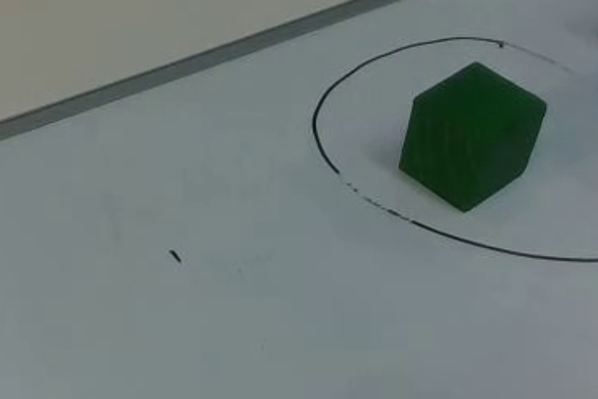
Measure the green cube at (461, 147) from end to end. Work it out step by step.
Real span ~ 6.8 cm
Endpoints: (435, 191), (503, 77)
Span in pixels = sqrt((503 - 435)**2 + (191 - 77)**2) = 133 px
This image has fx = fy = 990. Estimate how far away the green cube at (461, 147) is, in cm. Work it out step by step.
Distance from the camera = focal length * real span / span in pixels = 990 * 6.8 / 133 = 50.6 cm
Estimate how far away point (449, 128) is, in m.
0.519
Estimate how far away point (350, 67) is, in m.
0.634
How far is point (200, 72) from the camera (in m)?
0.634
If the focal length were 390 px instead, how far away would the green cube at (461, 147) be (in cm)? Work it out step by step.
Distance from the camera = focal length * real span / span in pixels = 390 * 6.8 / 133 = 19.9 cm
